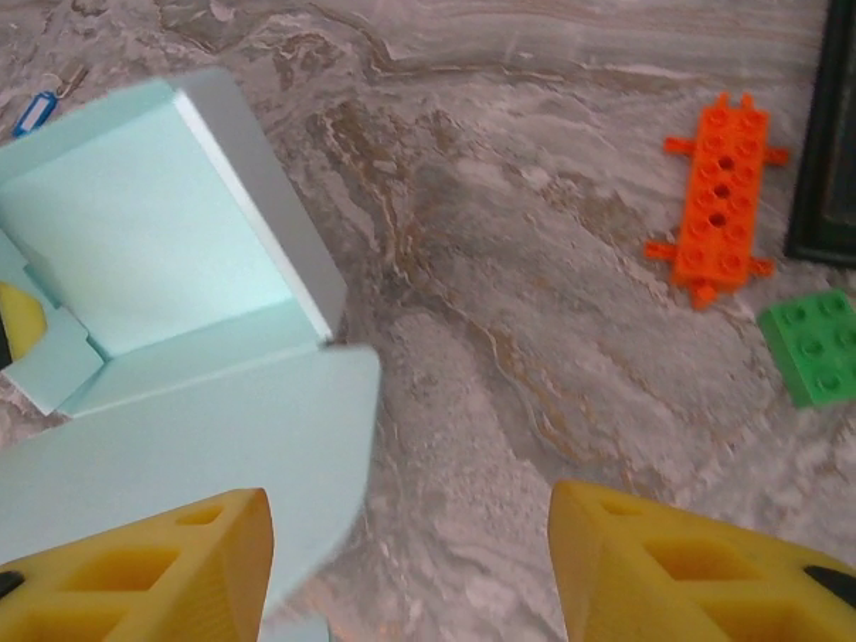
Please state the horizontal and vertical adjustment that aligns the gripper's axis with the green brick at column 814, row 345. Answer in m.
0.183 meters to the right, 0.050 meters down
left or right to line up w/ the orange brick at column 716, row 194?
right
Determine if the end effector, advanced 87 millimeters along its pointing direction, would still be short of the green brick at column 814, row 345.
yep
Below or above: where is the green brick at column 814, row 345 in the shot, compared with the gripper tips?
above
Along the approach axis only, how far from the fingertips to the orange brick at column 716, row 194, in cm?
20.9 centimeters
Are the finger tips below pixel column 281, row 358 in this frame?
yep
